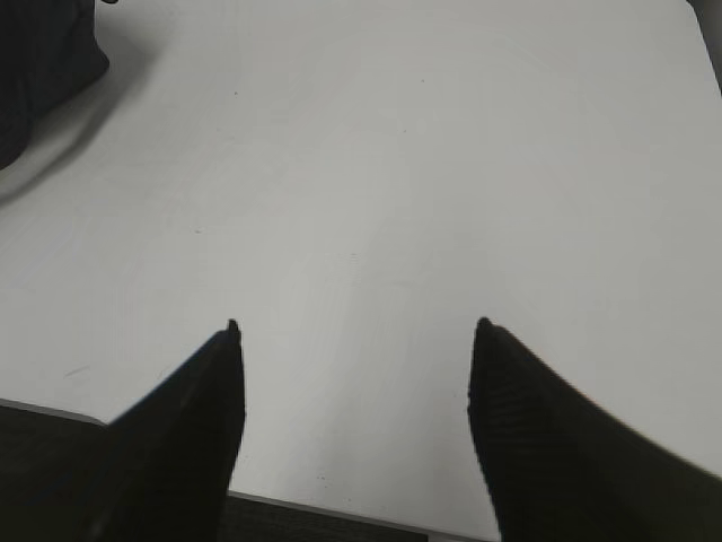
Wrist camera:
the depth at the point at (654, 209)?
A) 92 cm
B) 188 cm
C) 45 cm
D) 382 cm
C
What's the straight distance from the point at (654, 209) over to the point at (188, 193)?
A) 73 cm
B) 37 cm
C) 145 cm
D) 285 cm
B
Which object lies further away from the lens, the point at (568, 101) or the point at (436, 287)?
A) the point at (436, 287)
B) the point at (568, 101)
B
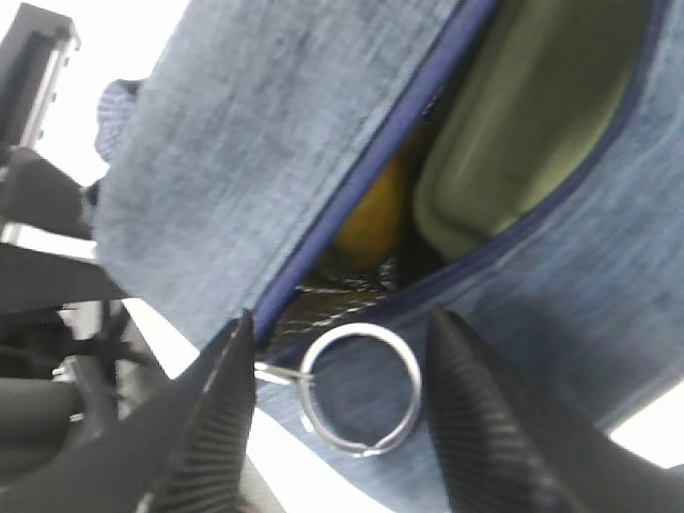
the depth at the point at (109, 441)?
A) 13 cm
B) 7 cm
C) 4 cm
B
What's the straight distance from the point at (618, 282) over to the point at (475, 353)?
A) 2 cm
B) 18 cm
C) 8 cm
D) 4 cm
D
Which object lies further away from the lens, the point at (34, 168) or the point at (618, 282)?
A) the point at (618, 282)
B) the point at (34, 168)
B
